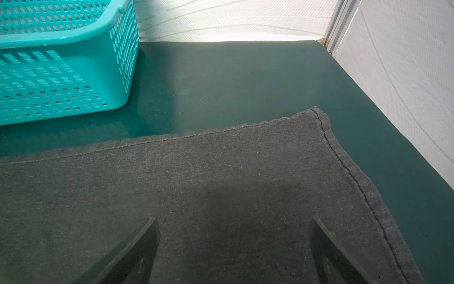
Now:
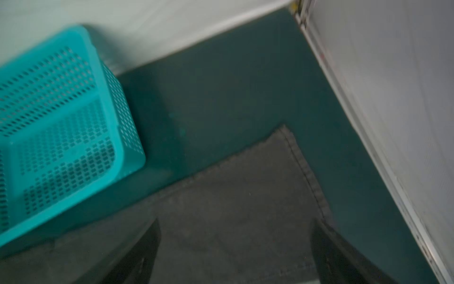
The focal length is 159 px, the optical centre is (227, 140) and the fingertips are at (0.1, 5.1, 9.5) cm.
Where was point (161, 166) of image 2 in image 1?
[141, 116]
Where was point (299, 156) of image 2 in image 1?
[336, 144]
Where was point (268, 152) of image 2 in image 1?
[292, 128]
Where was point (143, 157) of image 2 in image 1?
[125, 98]
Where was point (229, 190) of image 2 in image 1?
[229, 159]
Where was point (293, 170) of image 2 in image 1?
[327, 159]
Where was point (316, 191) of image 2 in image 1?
[365, 190]
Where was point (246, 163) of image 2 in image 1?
[260, 134]
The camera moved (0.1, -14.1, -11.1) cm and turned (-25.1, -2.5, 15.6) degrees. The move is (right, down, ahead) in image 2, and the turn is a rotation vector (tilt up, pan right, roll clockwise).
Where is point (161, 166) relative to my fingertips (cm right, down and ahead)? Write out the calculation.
In image 1: (141, 116)
Lens distortion: small
Corrected for the turn = (141, 116) rotated by (25.1, 2.5, -15.6) degrees = (125, 66)
Parallax in y = 66 - 166 = -100 px
Pixels from centre = 66 - 140 = -74 px
Depth = (focal length · move down - pixels from centre · move ahead) / parallax = (159 · (-14.1) - (-74) · (-11.1)) / (-100) = (-2241.9 - 821.4) / (-100) = -3063.3 / (-100) = 30.6 cm
Right of the camera ≈ -12.8 cm
Down from the camera ≈ 4.6 cm
Offset = (right, down, depth) - fingertips = (-12.8, 4.6, 30.6) - (0.1, 5.1, 9.5) = (-12.9, -0.5, 21.1) cm
Would the fingertips close on that exact spot? no
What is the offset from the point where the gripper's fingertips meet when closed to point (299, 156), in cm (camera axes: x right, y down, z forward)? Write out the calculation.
In image 1: (336, 144)
Lens distortion: small
Corrected for the turn = (336, 144) rotated by (25.1, 2.5, -15.6) degrees = (349, 32)
Parallax in y = 32 - 156 = -124 px
Pixels from centre = 32 - 140 = -108 px
Depth = (focal length · move down - pixels from centre · move ahead) / parallax = (159 · (-14.1) - (-108) · (-11.1)) / (-124) = (-2241.9 - 1198.8) / (-124) = -3440.7 / (-124) = 27.7 cm
Right of the camera ≈ 12.5 cm
Down from the camera ≈ 2.5 cm
Offset = (right, down, depth) - fingertips = (12.5, 2.5, 27.7) - (0.1, 5.1, 9.5) = (12.4, -2.6, 18.2) cm
Would the fingertips close on that exact spot? no
